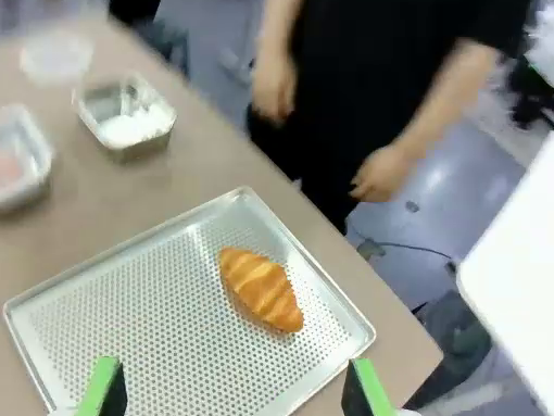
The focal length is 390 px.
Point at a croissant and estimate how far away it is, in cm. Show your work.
Pixel: (254, 278)
Edges: (227, 248), (301, 326)
Apparent size = sqrt((301 - 227)^2 + (326 - 248)^2) = 108 px
Real size: about 14.1 cm
Distance = focal length * real size / apparent size = 390 * 14.1 / 108 = 50.9 cm
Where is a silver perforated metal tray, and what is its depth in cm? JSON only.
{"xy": [214, 380], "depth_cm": 45.6}
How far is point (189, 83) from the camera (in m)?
2.25
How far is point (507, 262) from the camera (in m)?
0.67
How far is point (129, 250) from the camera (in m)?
0.53
